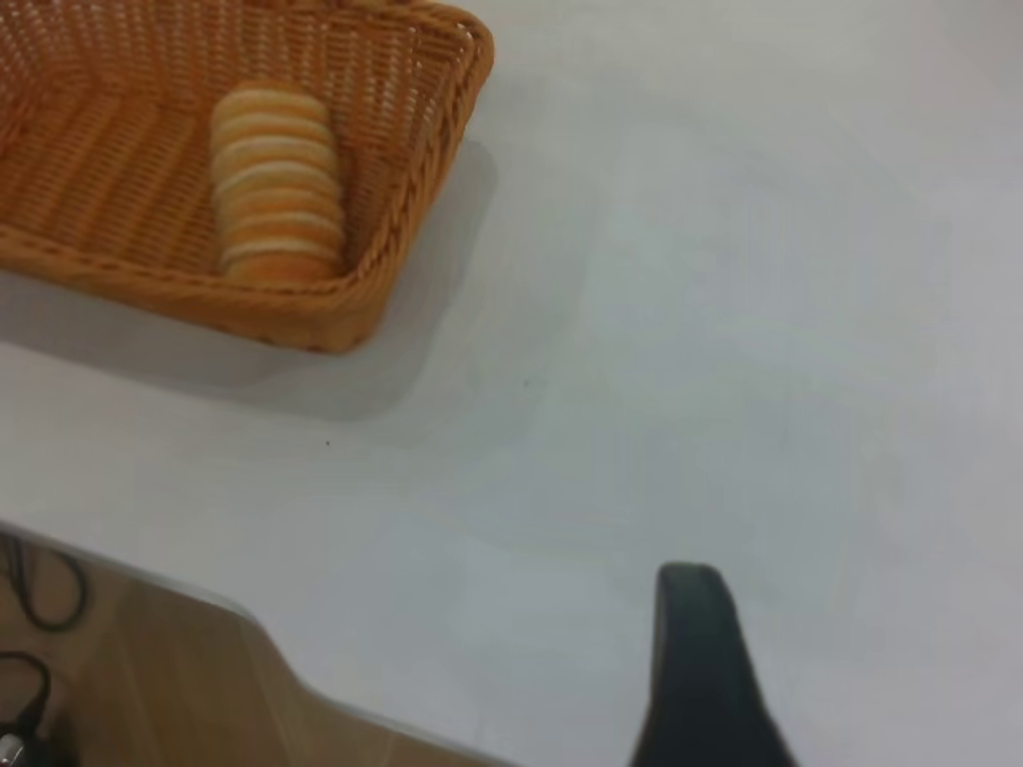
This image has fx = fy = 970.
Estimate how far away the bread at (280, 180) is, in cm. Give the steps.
True size ≈ 6.1 cm
Edges: (213, 184), (337, 178)
Apparent size = √((337 − 213)² + (184 − 178)²) = 124 px
Distance from the camera = focal length × true size / apparent size = 970 × 6.1 / 124 = 47.7 cm
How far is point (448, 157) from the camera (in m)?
0.44
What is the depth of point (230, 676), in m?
1.30
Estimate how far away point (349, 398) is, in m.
0.48
